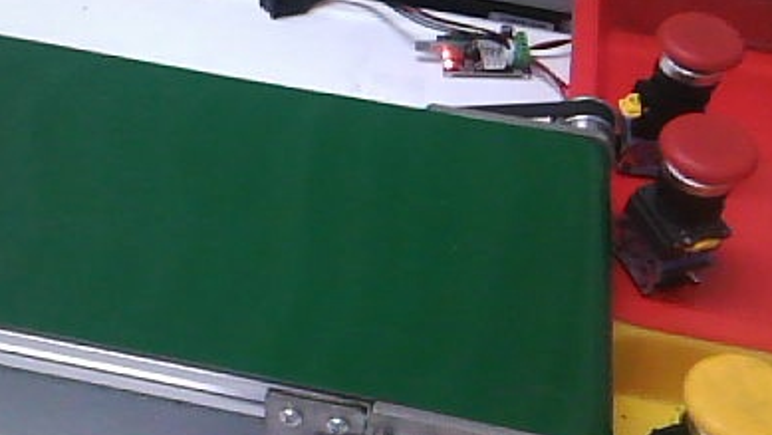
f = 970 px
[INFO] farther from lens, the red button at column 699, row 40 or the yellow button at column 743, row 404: the red button
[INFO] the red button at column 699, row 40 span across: 3.5 centimeters
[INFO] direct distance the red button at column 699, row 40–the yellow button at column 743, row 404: 18.8 centimeters
